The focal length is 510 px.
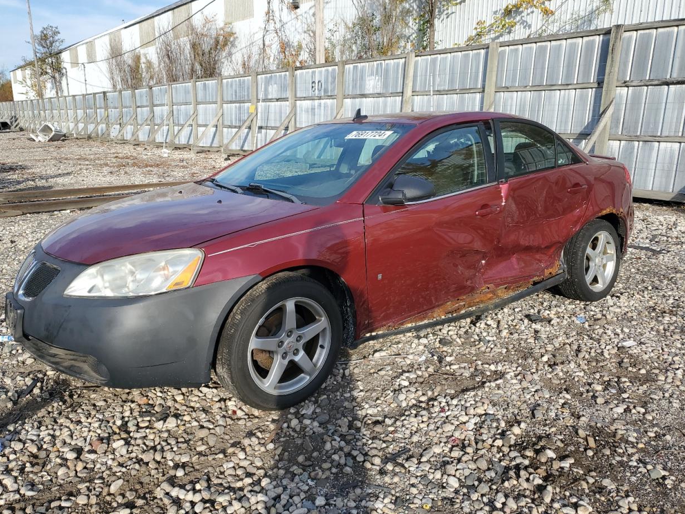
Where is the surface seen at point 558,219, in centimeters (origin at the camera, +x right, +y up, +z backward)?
(169, 29, -402)

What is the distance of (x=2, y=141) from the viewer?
103ft

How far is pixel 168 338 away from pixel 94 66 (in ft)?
193

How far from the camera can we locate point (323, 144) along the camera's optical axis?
3743 millimetres

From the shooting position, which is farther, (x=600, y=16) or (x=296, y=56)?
(x=296, y=56)

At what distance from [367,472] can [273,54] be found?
29.2 m

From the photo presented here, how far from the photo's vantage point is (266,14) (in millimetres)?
28962

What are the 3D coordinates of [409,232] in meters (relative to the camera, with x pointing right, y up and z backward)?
(0.41, 0.15, -3.12)

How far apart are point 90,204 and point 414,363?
7103 mm

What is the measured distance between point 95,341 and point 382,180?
5.88 ft

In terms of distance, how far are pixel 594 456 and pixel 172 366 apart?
6.93 ft

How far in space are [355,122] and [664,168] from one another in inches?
300

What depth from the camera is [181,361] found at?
249 centimetres

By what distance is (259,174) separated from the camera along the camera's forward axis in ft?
12.2

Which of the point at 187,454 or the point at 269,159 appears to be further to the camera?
the point at 269,159

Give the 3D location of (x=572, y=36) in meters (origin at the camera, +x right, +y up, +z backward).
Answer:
(4.39, 4.21, -9.80)

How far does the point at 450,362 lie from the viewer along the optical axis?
347 centimetres

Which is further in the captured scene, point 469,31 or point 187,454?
point 469,31

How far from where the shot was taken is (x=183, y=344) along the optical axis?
246cm

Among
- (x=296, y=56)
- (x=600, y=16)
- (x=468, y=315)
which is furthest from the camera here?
(x=296, y=56)

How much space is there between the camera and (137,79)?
40153mm

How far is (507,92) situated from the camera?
1100 cm

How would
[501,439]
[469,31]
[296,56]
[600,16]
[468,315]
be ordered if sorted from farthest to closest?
[296,56] > [469,31] > [600,16] > [468,315] > [501,439]
